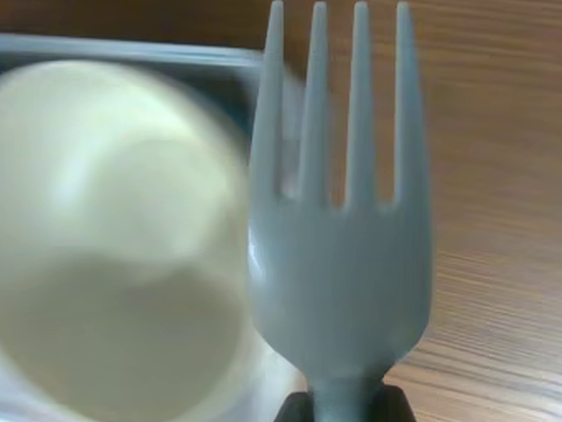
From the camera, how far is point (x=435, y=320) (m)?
0.290 m
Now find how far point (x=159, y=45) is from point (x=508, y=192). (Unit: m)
0.208 m
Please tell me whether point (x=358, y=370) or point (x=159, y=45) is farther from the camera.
Point (x=159, y=45)
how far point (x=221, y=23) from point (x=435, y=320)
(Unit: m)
0.201 m
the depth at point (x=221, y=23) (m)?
0.298 m
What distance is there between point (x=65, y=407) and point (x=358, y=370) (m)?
0.228 m
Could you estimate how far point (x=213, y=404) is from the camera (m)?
0.243 m
